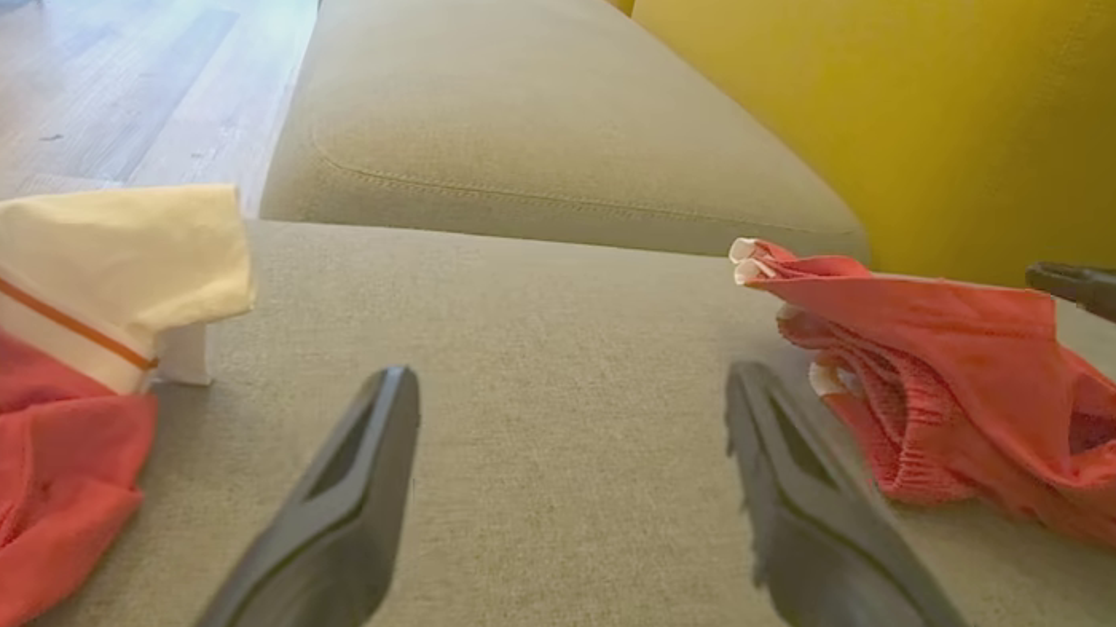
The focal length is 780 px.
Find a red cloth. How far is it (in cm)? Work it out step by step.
Location: (987, 420)
Edges: (971, 497), (1020, 290)
Size in pixels = √((1020 - 971)² + (497 - 290)²) = 213 px
True size ≈ 8.7 cm
Depth = focal length · true size / size in pixels = 780 · 8.7 / 213 = 31.9 cm
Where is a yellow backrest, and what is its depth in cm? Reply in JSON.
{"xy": [1008, 37], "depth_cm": 68.4}
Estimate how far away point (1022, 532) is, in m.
0.311
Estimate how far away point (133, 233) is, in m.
0.242
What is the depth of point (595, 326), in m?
0.383
